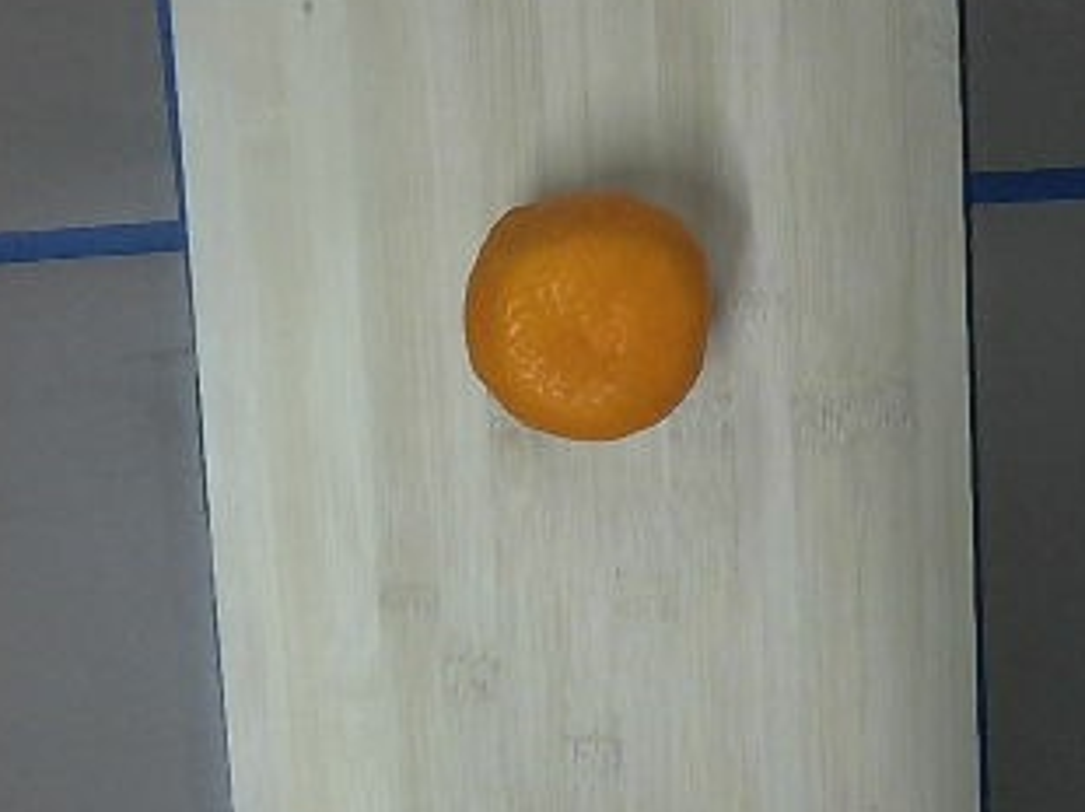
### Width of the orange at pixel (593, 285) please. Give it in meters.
around 0.067 m

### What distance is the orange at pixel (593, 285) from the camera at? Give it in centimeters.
around 43.8 cm

